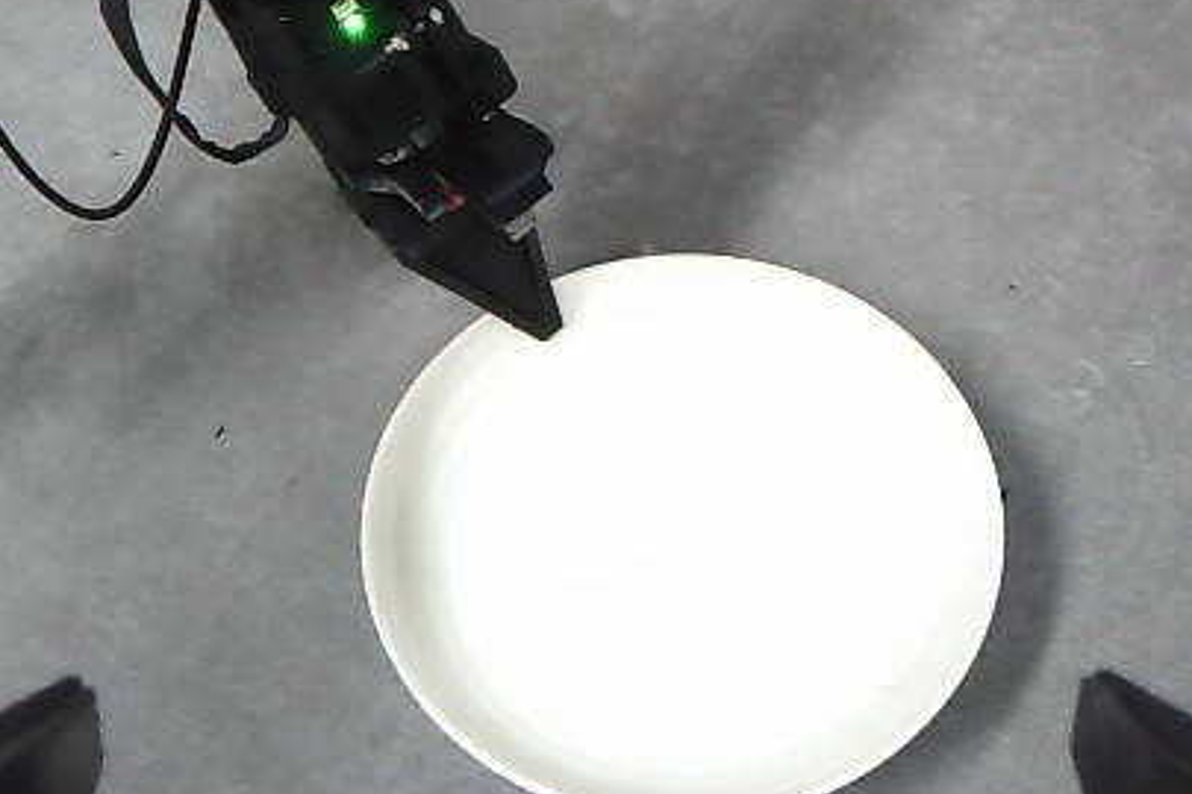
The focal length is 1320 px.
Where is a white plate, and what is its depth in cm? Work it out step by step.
Position in the image: (684, 542)
Edges: (363, 539), (1002, 539)
Span in pixels = 1002 - 363 = 639 px
Actual span: about 21.4 cm
Distance from the camera = focal length * actual span / span in pixels = 1320 * 21.4 / 639 = 44.2 cm
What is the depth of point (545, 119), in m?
0.585
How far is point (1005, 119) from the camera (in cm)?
53.9
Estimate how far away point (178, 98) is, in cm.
58.7
